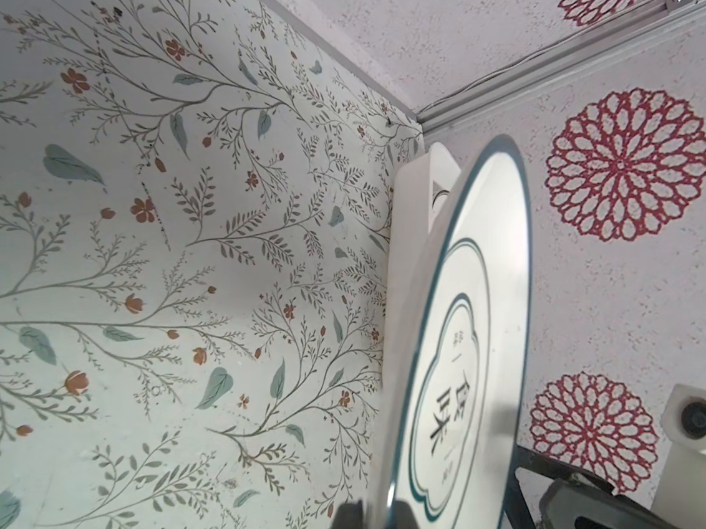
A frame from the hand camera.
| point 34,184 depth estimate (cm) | 24.3 |
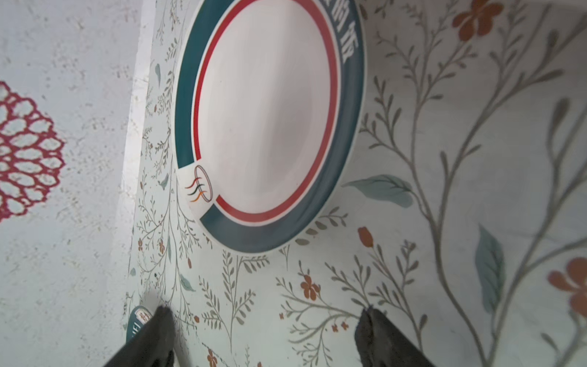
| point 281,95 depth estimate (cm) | 16.4 |
